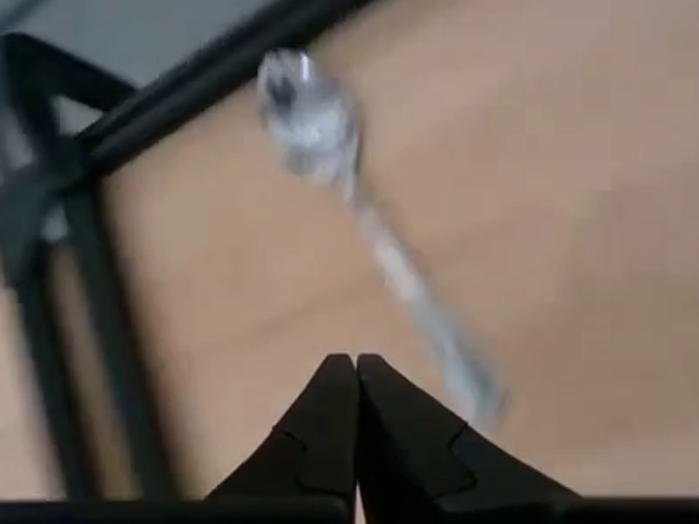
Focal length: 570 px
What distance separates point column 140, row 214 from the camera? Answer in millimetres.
~315 millimetres.
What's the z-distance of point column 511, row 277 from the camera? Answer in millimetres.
~233 millimetres.
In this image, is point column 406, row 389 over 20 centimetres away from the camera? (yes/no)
No.
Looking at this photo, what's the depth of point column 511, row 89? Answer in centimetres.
~24 centimetres.
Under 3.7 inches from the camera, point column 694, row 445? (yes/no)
No.
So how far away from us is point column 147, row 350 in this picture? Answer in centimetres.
~31 centimetres.
